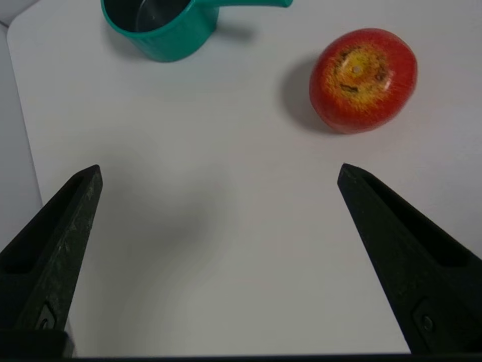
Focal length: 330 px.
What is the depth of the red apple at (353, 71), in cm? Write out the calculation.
Real size ≈ 7.1 cm
Edges: (328, 46), (396, 114)
Size in the image = √((396 − 328)² + (114 − 46)²) = 96 px
Depth = focal length × real size / size in the image = 330 × 7.1 / 96 = 24.4 cm
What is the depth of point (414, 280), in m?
0.080
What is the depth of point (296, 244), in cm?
29.9
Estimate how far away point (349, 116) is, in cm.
24.3
